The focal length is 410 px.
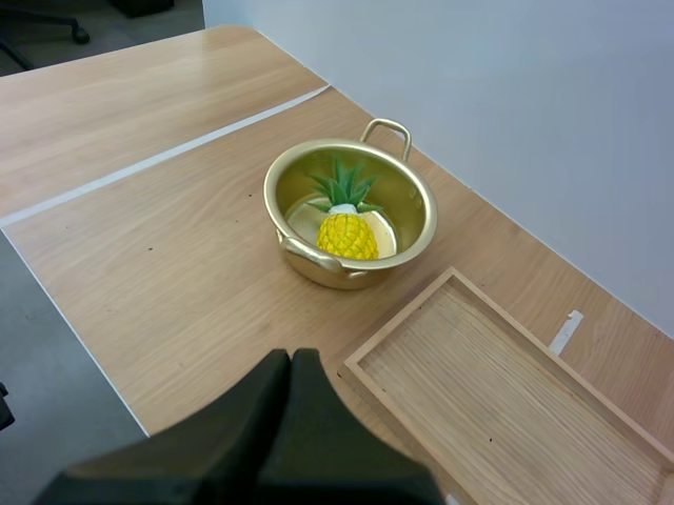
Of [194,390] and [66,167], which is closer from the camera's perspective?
[194,390]

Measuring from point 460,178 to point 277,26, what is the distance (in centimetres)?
37.8

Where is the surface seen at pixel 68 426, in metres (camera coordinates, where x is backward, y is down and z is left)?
(-0.903, 0.381, 0.610)

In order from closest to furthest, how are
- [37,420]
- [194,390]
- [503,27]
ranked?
[194,390]
[503,27]
[37,420]

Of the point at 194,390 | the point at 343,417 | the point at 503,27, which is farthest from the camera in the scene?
the point at 503,27

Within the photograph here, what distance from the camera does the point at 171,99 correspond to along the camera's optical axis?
1.751 ft

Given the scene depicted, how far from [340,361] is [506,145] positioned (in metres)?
0.31

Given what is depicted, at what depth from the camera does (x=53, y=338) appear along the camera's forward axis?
39.60 inches

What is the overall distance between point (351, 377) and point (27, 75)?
550 mm

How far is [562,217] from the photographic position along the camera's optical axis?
0.47m

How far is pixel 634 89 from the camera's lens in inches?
14.12

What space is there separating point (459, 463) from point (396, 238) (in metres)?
0.23

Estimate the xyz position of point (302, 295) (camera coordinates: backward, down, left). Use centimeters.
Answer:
(-39.5, 3.7, 3.8)

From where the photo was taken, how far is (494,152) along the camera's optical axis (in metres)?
0.49

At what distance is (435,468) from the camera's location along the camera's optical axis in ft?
1.02

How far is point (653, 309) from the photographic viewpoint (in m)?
0.45

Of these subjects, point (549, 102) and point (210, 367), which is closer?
point (210, 367)

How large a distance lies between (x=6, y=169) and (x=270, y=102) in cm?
31.4

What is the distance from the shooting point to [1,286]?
3.475ft

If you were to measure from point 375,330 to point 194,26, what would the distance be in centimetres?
236.3

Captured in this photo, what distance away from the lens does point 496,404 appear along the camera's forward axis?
1.166 feet

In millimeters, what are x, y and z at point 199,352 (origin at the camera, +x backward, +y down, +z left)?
(-344, 82, 120)

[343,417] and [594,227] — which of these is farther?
[594,227]
